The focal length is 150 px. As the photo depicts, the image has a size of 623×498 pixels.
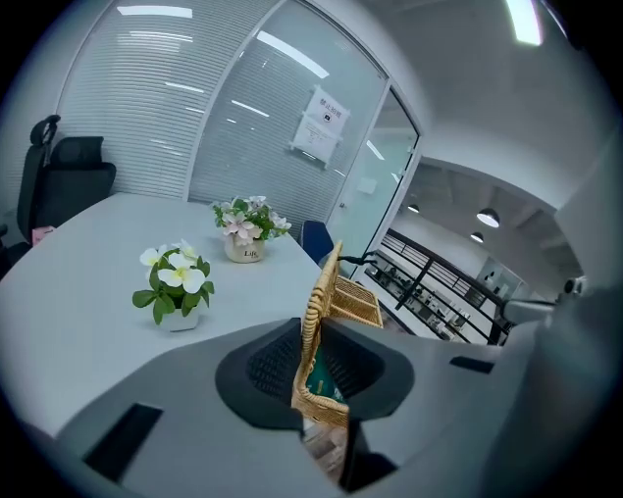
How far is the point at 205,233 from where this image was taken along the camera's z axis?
472 millimetres

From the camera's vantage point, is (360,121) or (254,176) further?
(360,121)

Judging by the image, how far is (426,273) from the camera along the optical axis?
1683 mm

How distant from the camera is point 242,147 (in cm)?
69.3

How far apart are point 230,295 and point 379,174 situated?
220.2 centimetres

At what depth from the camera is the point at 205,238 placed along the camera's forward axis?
0.445 m

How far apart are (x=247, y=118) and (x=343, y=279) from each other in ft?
3.106

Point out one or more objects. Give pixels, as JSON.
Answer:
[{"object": "wicker lid", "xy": [323, 292]}]

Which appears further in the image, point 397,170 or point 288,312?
point 397,170

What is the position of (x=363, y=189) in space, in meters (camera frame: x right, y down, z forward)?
(0.766, -0.875, 2.024)

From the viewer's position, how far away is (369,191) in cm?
194.3

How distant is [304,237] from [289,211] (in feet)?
0.815

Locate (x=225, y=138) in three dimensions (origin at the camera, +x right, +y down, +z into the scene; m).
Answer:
(-0.466, -0.597, 0.619)

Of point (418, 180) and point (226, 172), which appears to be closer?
point (226, 172)

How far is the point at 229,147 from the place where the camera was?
0.655 m

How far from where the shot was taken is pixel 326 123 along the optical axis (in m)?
0.834

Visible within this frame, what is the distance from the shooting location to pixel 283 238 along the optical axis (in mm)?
720

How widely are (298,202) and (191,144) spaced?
0.767 m
